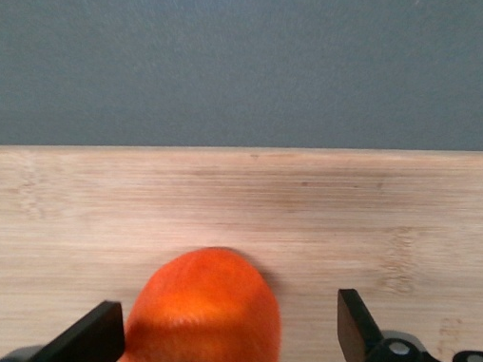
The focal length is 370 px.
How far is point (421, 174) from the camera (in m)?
0.17
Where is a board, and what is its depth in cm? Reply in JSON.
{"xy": [60, 230], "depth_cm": 18.3}
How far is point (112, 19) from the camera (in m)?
0.17
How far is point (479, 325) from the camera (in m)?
0.19
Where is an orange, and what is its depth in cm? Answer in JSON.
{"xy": [204, 325], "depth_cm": 13.8}
